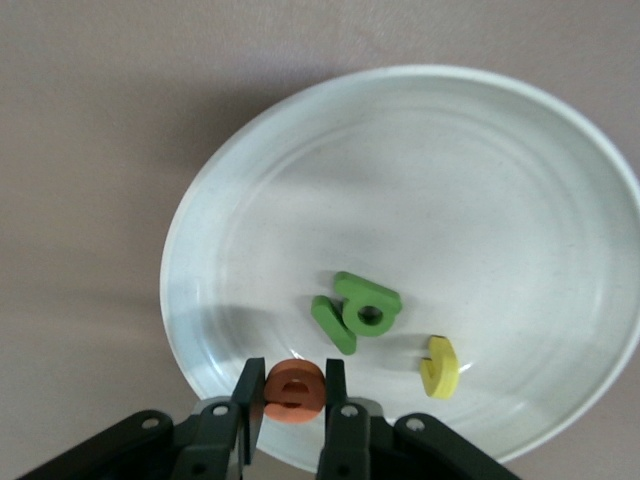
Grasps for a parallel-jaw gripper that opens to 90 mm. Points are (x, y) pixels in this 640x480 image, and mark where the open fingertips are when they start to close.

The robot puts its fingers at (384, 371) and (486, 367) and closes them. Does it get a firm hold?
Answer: Yes

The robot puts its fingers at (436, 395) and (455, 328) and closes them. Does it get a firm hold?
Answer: Yes

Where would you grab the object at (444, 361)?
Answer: [[401, 358], [470, 366]]

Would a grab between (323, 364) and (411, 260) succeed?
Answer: Yes

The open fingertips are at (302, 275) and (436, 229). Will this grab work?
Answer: No

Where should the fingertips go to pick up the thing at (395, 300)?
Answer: [[287, 303], [424, 303]]

